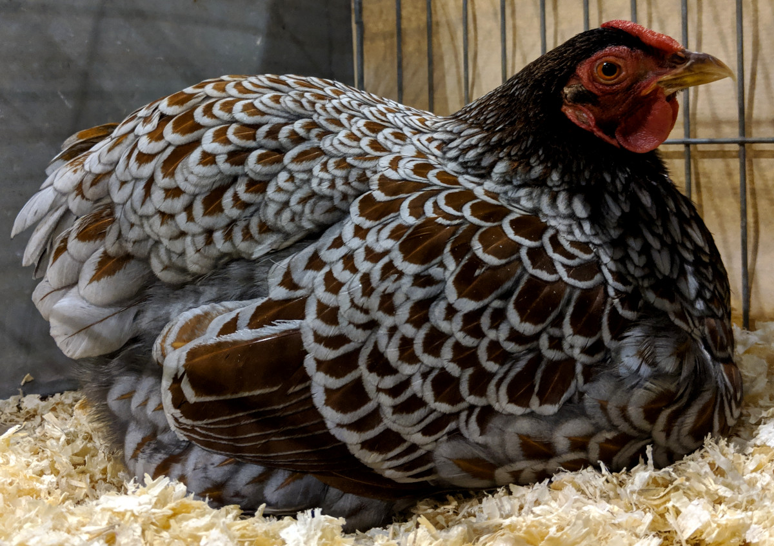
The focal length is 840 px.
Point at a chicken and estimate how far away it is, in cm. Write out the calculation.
Pixel: (392, 281)
Edge pixels: (35, 302), (723, 270)
Apparent span = √((723 − 35)² + (302 − 270)²) = 689 px
Actual span ≈ 30.0 cm
Depth = focal length × actual span / apparent span = 840 × 30.0 / 689 = 36.6 cm
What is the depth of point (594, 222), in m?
0.363
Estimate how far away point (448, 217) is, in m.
0.353
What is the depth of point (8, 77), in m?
0.495
